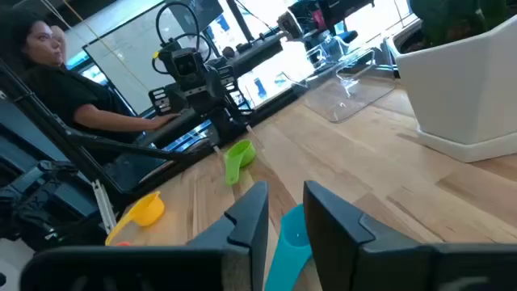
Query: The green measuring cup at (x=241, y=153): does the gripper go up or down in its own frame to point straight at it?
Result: down
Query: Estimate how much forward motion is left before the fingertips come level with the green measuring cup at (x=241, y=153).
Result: about 40.2 centimetres
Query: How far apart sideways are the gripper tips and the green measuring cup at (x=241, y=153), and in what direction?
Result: left by 5.8 centimetres
